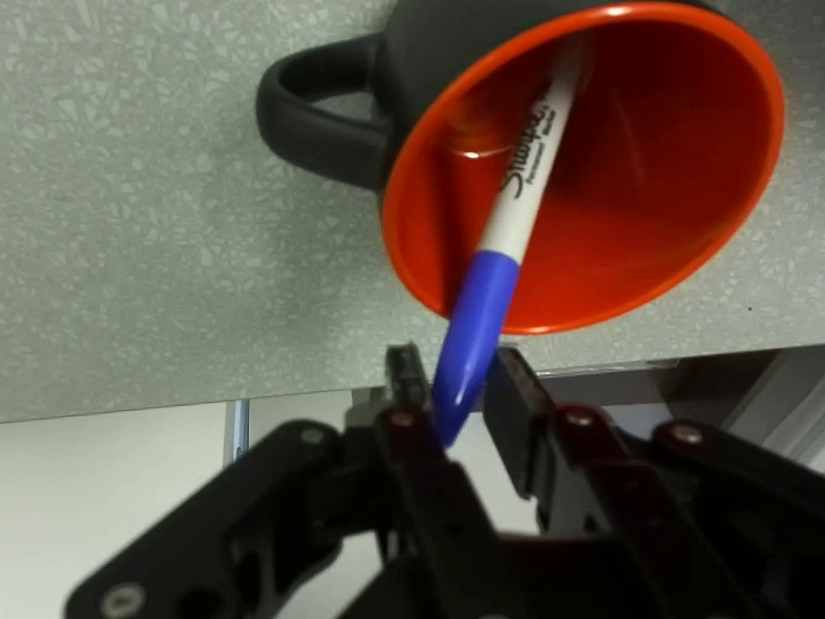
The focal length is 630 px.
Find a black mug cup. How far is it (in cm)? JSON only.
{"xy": [675, 127], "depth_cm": 15.8}
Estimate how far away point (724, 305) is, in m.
0.295
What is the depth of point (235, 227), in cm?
24.9
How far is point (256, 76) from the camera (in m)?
0.206
